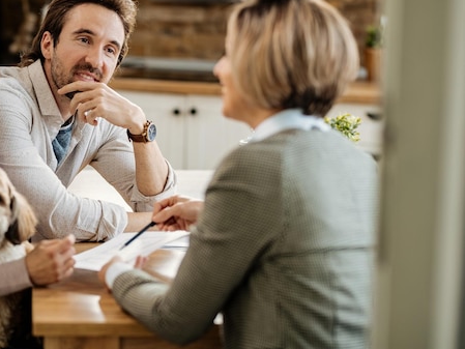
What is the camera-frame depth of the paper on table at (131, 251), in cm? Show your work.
Opposite edges: (76, 268), (186, 231)
Real size across the view ≈ 25.2 cm
Size in pixels = √((186 - 76)² + (268 - 231)²) = 116 px
Focal length ≈ 900 px
Depth = focal length × real size / size in pixels = 900 × 25.2 / 116 = 195.5 cm
